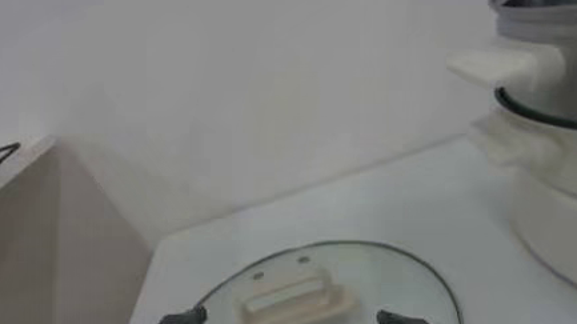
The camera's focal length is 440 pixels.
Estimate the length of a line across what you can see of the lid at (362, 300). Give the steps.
Real size ~ 26.7 cm
Opposite edges: (203, 300), (455, 300)
Apparent size = 455 - 203 = 252 px
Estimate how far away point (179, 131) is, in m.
0.627
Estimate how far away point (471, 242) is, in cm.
44.0
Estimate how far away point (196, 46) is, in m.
0.576
